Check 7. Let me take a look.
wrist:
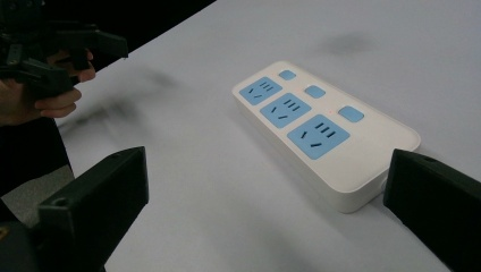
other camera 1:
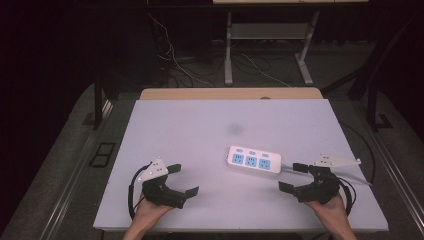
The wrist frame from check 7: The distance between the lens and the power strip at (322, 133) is 18 centimeters.
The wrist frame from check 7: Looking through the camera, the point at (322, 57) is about 30 centimeters away.
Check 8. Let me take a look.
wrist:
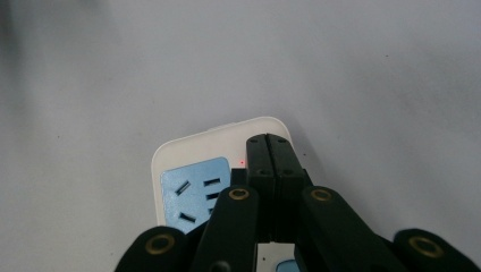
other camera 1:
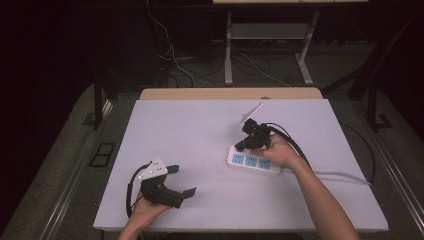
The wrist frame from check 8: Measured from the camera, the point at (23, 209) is 16 centimeters away.
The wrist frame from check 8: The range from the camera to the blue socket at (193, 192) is 11 centimeters.
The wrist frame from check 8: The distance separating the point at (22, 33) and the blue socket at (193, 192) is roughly 22 centimeters.
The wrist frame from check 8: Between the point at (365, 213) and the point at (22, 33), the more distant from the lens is the point at (22, 33).
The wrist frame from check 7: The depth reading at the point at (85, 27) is 32 centimeters.
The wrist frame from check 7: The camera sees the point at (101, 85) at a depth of 47 centimeters.
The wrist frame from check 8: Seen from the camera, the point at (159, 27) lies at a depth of 18 centimeters.
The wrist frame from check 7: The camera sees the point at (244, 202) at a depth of 20 centimeters.
